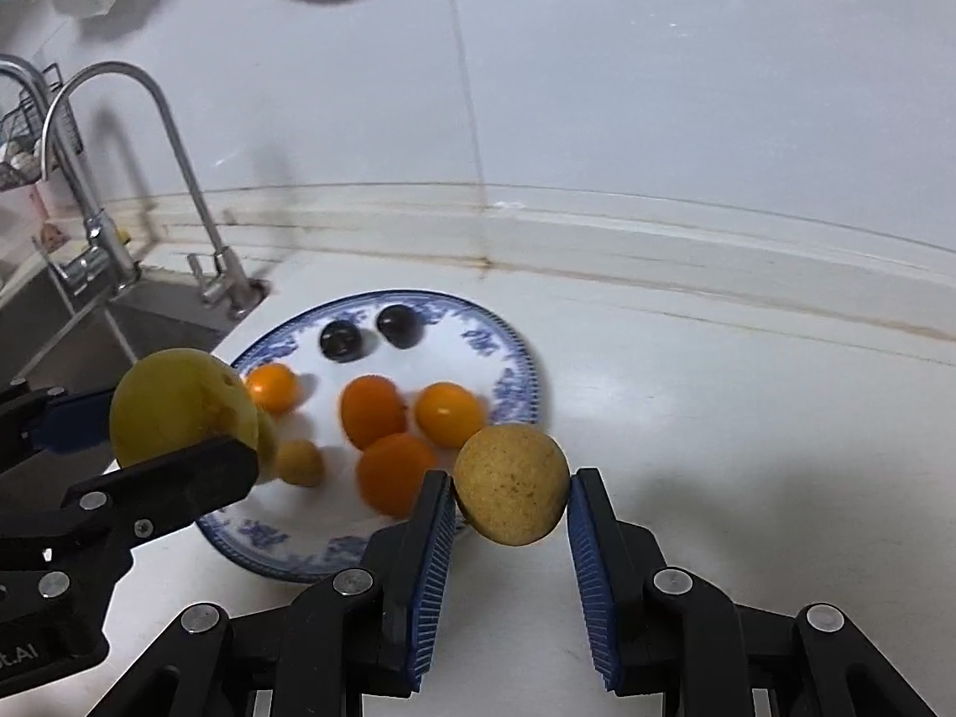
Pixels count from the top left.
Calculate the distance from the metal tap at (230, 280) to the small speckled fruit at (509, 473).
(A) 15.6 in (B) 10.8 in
A

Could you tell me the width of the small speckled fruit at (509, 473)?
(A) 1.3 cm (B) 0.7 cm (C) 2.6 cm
C

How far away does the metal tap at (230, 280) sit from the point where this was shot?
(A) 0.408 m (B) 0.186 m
A

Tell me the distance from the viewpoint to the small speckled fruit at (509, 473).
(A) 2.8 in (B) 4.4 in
B

